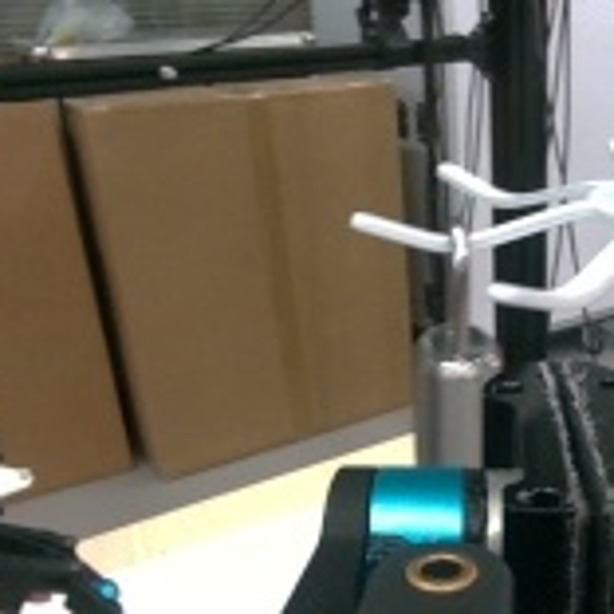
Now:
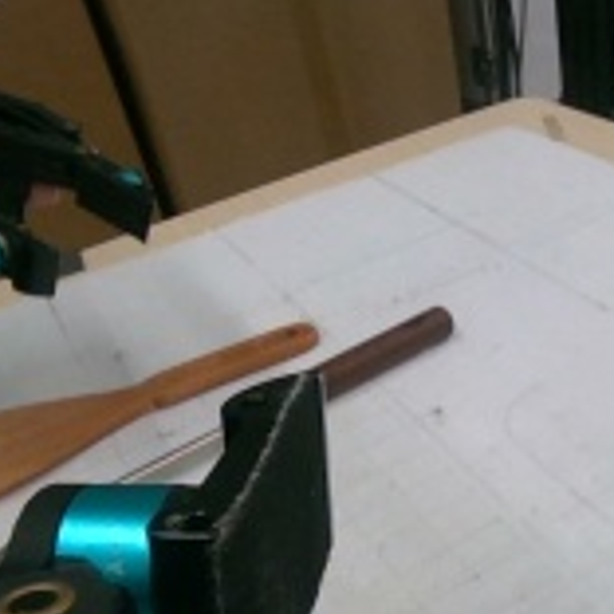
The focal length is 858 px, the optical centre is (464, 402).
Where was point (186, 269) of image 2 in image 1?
[137, 600]
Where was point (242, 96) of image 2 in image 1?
[211, 320]
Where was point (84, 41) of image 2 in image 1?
[74, 263]
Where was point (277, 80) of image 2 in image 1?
[245, 308]
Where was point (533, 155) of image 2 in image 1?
hidden
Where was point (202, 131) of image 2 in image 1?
[170, 348]
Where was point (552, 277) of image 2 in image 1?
out of view
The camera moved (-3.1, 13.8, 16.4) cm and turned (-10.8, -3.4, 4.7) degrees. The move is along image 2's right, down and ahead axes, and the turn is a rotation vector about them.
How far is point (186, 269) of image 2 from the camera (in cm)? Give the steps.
In image 1: (137, 600)
Lens distortion: small
Corrected for the turn = (137, 600) rotated by (10.8, 3.4, -4.7) degrees = (212, 455)
Shift in y = 455 - 269 = 186 px
Pixels from centre = 455 - 402 = 53 px
Depth = (focal length * move down - pixels from centre * move ahead) / shift = (858 * 13.8 - 53 * 16.4) / 186 = (11840.4 - 869.2) / 186 = 10971.2 / 186 = 59.0 cm
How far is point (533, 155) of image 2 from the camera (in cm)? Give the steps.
In image 1: hidden, so can't triangulate
Depth ~ 65.4 cm
